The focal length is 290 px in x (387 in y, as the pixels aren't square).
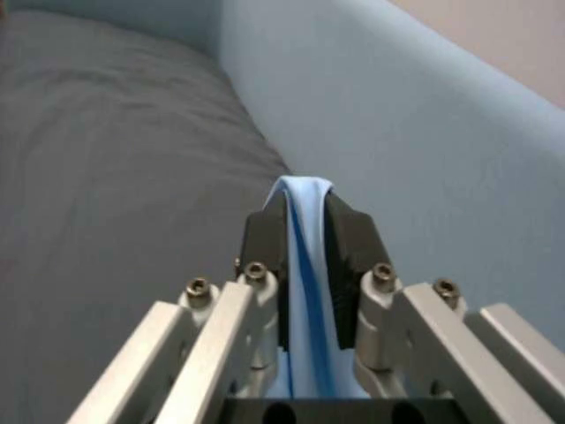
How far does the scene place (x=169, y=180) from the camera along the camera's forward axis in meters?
0.498

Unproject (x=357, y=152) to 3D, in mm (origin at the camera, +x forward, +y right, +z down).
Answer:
(604, 165, -96)

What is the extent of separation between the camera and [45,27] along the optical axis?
0.709 metres

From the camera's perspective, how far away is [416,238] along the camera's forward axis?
52.1 cm

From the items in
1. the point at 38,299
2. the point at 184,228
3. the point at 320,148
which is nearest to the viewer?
the point at 38,299

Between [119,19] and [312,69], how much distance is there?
63.8cm

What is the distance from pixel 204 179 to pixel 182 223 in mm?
109

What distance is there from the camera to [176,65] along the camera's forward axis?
32.54 inches

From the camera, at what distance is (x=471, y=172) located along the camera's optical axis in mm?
455

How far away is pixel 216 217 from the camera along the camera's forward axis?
495 millimetres

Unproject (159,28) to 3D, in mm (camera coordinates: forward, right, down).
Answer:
(946, -400, -459)

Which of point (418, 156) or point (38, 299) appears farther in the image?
point (418, 156)

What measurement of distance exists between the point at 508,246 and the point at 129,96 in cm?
72.3

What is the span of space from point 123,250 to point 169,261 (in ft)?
0.193

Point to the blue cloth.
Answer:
[305,256]

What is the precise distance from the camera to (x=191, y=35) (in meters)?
1.002

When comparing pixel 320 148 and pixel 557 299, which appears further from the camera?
pixel 320 148

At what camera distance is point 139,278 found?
0.364m
